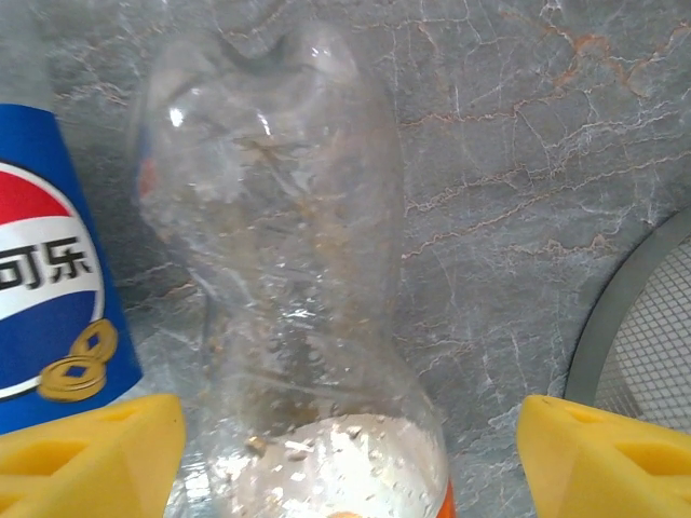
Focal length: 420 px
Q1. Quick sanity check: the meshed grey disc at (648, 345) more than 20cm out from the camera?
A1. No

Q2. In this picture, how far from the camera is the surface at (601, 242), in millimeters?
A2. 184mm

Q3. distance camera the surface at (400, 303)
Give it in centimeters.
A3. 16.8cm

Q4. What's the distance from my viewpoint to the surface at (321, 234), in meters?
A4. 0.149m

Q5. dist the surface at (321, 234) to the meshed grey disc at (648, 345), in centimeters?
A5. 12.3cm

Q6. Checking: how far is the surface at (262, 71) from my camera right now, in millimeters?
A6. 148mm

